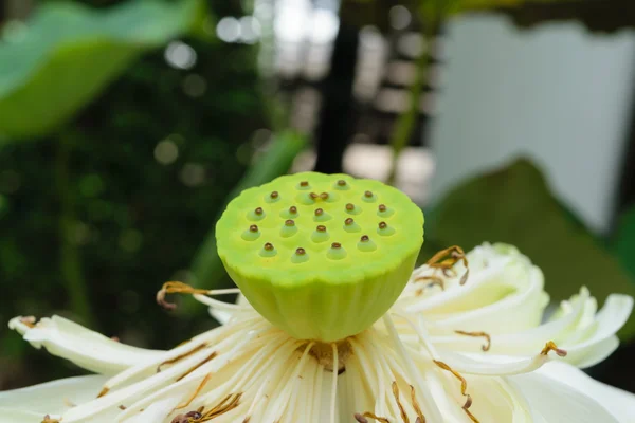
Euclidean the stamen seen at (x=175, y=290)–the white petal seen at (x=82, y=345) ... 2.0 cm
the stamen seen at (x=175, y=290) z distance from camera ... 17.7 cm
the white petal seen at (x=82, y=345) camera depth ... 17.0 cm
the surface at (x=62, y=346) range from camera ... 16.8 cm
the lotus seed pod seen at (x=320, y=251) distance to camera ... 15.4 cm
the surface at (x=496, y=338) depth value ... 17.0 cm
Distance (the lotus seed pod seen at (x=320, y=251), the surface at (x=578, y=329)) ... 5.4 cm
